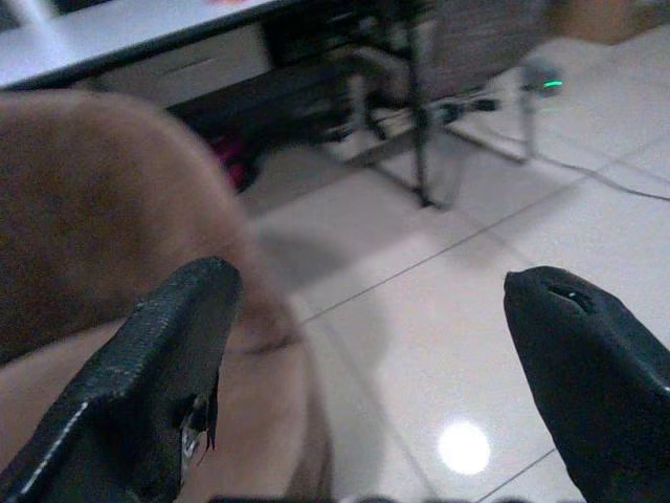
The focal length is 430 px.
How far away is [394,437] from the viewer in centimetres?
87.0

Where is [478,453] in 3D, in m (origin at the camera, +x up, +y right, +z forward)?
(-0.392, 0.269, 0.822)

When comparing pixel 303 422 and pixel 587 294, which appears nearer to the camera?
pixel 587 294

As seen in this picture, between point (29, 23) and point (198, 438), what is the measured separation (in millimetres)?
1487

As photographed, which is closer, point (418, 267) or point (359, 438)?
point (359, 438)

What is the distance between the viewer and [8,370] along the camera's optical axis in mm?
721

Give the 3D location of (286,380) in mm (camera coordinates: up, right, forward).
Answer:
(-188, -78, 616)

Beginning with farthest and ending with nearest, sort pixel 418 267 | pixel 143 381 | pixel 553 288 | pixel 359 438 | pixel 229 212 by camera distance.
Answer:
pixel 418 267 → pixel 359 438 → pixel 229 212 → pixel 553 288 → pixel 143 381

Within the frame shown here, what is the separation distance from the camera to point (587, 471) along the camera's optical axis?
7.3cm

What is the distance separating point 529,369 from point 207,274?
7.1 cm

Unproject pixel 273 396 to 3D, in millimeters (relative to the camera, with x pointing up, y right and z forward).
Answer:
(-203, -93, 594)

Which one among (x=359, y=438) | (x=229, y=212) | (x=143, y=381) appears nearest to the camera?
(x=143, y=381)

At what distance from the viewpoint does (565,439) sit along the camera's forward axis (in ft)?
0.261

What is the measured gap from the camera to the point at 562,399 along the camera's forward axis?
0.079 meters

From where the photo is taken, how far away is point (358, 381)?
0.985 m

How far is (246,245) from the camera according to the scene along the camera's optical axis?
22.14 inches

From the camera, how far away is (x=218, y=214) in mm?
562

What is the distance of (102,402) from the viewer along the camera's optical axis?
5.6 centimetres

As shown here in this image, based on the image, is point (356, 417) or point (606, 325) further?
point (356, 417)

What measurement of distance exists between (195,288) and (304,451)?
560mm

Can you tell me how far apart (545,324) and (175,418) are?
2.74 inches

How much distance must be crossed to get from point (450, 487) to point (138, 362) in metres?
0.874

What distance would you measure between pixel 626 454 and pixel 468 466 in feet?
2.822
